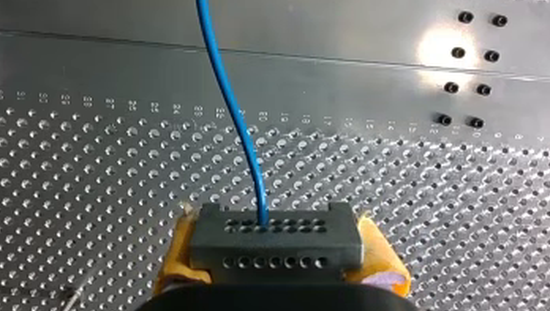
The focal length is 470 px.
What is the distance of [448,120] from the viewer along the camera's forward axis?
17.42 inches

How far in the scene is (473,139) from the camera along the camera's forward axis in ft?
1.479

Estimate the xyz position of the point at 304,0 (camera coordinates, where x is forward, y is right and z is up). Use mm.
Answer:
(412, 25, 132)

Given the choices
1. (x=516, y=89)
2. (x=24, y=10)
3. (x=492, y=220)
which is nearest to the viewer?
(x=24, y=10)

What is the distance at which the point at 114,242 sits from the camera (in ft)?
1.550

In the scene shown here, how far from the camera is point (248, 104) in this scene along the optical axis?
1.432 feet

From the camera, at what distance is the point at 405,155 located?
1.497 ft

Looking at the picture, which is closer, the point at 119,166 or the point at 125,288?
the point at 119,166

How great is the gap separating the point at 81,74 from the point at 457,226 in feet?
1.264

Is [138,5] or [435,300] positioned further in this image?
[435,300]

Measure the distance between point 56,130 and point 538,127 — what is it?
1.465ft

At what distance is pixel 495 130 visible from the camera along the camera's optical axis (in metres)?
0.449

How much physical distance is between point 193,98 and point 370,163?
0.177 meters

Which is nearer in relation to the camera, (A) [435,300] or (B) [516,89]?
(B) [516,89]

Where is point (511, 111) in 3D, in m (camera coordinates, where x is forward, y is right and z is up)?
(0.444, 0.217, 0.040)

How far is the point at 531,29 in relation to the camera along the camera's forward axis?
0.423 m

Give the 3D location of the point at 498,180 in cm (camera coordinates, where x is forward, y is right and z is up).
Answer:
(46.3, 21.5, -2.4)

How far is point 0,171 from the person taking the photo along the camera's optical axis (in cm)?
44.9

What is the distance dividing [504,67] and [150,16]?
315 millimetres

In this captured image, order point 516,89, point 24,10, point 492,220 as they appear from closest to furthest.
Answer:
point 24,10 < point 516,89 < point 492,220

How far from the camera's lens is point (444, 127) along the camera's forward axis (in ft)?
1.465

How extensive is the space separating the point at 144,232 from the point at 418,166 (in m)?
0.275

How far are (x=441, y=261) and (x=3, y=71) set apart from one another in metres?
0.455
